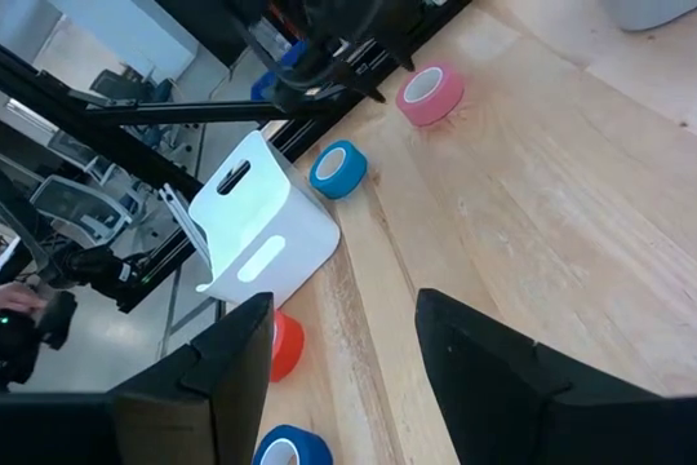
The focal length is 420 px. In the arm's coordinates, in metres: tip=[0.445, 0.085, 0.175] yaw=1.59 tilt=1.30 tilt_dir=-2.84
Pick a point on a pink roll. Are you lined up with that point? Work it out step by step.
Pink roll: at (429, 96)
Where the gripper would land if it went straight down: below the picture
Gap right in the picture ≈ 0.017 m
Gap up in the picture ≈ 0.304 m
Picture right, in the arm's axes = (cos(yaw), sin(yaw)) = (cos(1.59), sin(1.59)) = (-0.019, 1.000)
Picture up, in the arm's axes = (-sin(yaw), cos(yaw)) = (-1.000, -0.019)
Move = gap right · picture right + gap up · picture up = 0.017 · (-0.019, 1.000) + 0.304 · (-1.000, -0.019) = (-0.304, 0.011) m
New position = tip + move = (0.445, 0.085) + (-0.304, 0.011) = (0.141, 0.096) m
Length of the move = √((-0.304)² + 0.011²) = 0.304 m
Lined up (within 0.02 m)? 0.304 ≥ 0.02, so no
